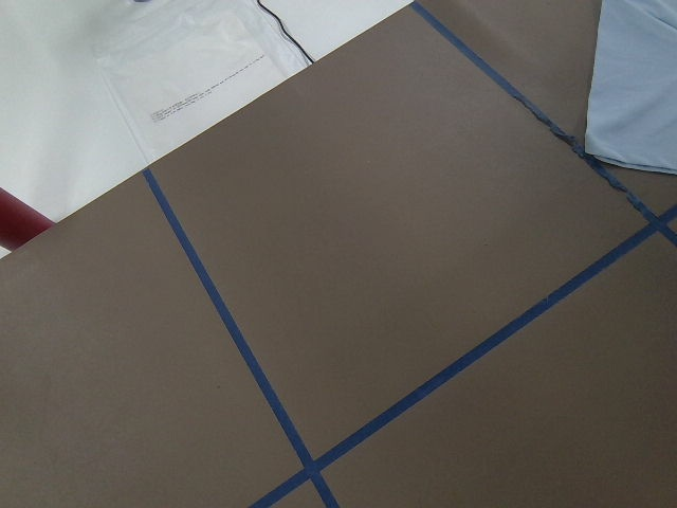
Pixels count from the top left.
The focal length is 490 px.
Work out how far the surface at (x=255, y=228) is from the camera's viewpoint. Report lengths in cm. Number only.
54.6
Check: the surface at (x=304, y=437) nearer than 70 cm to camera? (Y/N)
Y
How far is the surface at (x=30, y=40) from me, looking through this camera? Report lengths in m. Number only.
0.892
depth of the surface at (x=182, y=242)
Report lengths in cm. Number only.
55.4
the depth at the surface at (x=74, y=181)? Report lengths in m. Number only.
0.749
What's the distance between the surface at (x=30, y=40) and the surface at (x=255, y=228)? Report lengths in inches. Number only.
27.1
